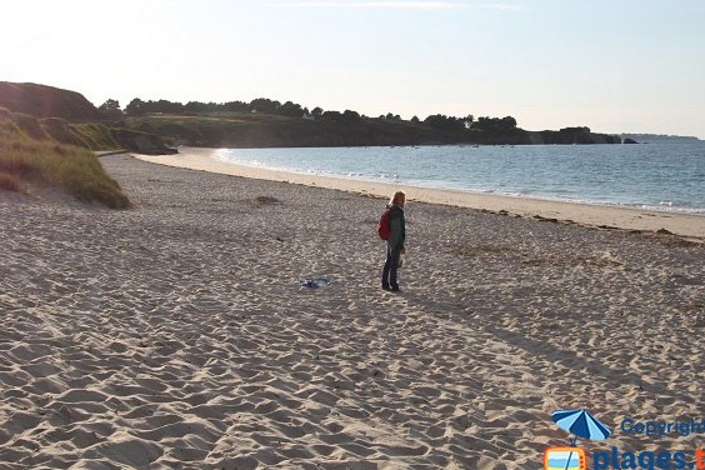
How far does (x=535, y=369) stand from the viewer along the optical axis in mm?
8791

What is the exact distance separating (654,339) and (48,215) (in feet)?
48.2

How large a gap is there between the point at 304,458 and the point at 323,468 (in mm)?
222

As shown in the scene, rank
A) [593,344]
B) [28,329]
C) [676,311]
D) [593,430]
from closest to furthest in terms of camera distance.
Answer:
[593,430] < [28,329] < [593,344] < [676,311]

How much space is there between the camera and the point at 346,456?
576 cm

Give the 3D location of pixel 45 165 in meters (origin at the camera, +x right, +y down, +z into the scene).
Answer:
(-10.48, -2.37, 22.54)

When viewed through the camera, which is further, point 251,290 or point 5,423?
point 251,290

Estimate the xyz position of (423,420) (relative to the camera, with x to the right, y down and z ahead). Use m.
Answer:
(0.73, 1.91, 6.84)

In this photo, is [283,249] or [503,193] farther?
[503,193]

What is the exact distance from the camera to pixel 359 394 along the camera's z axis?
7426mm

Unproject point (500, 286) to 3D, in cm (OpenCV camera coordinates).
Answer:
(309, 108, 1386)

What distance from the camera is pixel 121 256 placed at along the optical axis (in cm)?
1372

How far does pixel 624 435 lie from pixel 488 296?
6.09 m

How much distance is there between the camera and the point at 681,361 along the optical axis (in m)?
9.24

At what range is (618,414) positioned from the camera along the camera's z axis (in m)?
7.39

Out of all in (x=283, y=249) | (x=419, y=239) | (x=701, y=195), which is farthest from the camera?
(x=701, y=195)

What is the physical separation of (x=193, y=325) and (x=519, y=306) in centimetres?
601

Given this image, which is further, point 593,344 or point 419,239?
point 419,239

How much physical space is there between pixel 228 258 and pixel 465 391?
8.73m

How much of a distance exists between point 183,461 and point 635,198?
43.7 metres

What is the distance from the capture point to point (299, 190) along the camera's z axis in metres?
39.6

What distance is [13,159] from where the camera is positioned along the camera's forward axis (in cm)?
2205

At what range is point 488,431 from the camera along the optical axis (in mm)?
6698
